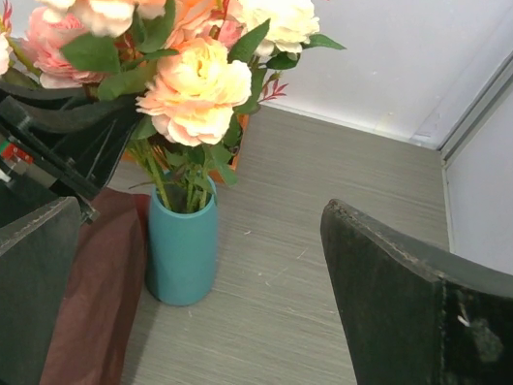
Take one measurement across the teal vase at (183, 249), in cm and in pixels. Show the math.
Actual size ≈ 8.4 cm
Opposite edges: (149, 247), (216, 251)
Apparent size = sqrt((216 - 149)^2 + (251 - 247)^2) = 67 px
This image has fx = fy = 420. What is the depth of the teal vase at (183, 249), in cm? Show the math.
Distance = focal length * actual size / apparent size = 420 * 8.4 / 67 = 52.7 cm
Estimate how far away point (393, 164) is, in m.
0.804
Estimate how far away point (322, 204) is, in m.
0.727
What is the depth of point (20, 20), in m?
0.938
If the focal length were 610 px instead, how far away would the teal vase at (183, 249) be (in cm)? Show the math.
Distance = focal length * actual size / apparent size = 610 * 8.4 / 67 = 76.5 cm
